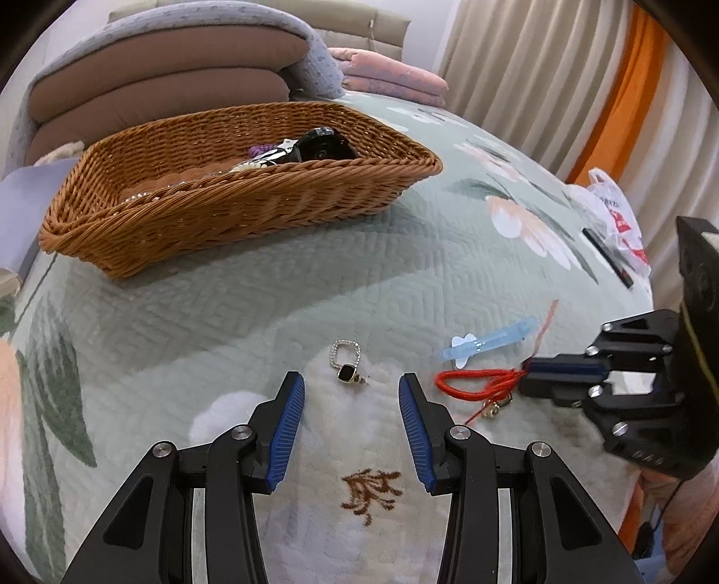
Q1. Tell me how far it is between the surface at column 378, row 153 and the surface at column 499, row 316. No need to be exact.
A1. 183 mm.

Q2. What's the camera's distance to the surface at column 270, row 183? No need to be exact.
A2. 123 mm.

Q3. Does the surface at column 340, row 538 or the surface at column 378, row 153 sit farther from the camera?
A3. The surface at column 378, row 153.

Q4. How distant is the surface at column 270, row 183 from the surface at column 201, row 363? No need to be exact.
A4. 95 mm.

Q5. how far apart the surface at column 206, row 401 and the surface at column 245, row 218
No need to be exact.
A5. 109 mm.

